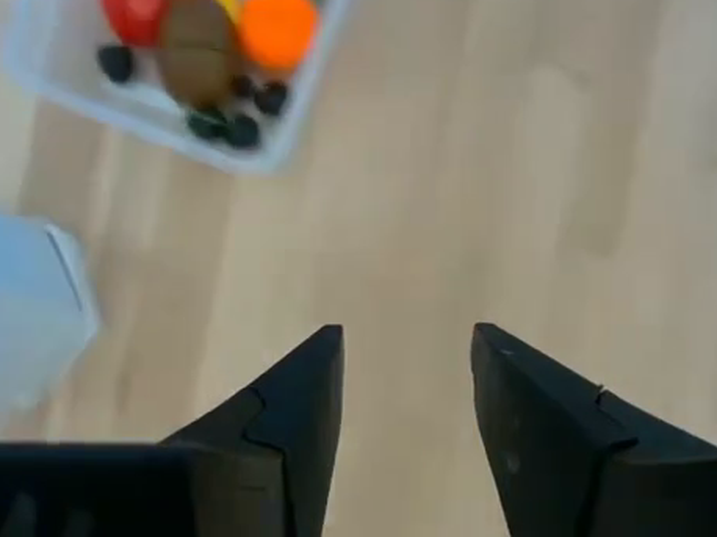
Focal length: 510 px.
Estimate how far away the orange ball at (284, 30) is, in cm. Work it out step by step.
Real size: about 4.9 cm
Endpoints: (240, 14), (312, 40)
Size in the image = sqrt((312 - 240)^2 + (40 - 14)^2) = 77 px
Distance from the camera = focal length * real size / size in the image = 510 * 4.9 / 77 = 32.5 cm
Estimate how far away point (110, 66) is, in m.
0.347
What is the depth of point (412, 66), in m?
0.373
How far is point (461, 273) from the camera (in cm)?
37.4
